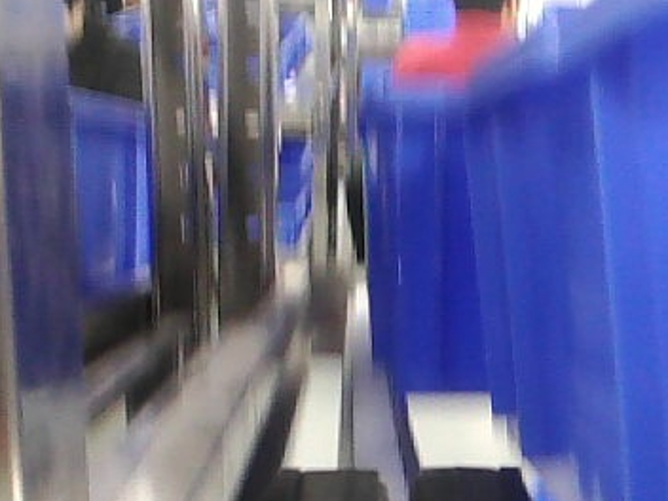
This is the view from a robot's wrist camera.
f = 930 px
Farther one, the surface at (543, 29) or the surface at (8, 257)?
Answer:
Of the two, the surface at (543, 29) and the surface at (8, 257), the farther is the surface at (543, 29).
Is the surface at (553, 369) less than 500 mm away from where the picture was taken? Yes or no?
Answer:
Yes
Assess if the surface at (492, 116) is at a larger distance from the camera than the surface at (412, 139). Yes or no?
Answer:
No
Can you tell how far the surface at (454, 173) is from the camera, in millimeters?
Answer:
In camera coordinates, the surface at (454, 173) has a depth of 508 mm.
